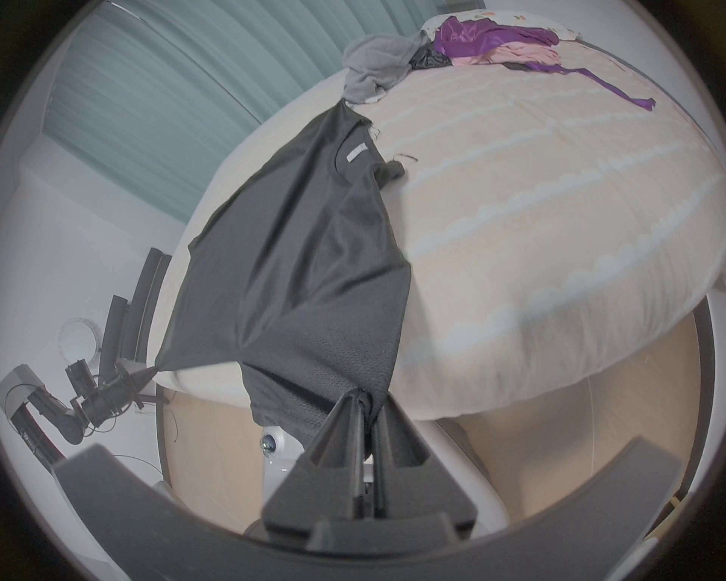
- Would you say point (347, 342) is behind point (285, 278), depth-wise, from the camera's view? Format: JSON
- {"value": false}
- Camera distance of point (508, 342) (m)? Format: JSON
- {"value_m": 0.101}
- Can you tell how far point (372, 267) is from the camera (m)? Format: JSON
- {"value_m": 0.145}
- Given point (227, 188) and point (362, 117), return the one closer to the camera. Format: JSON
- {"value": "point (362, 117)"}
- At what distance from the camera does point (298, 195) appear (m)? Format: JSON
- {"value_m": 0.256}
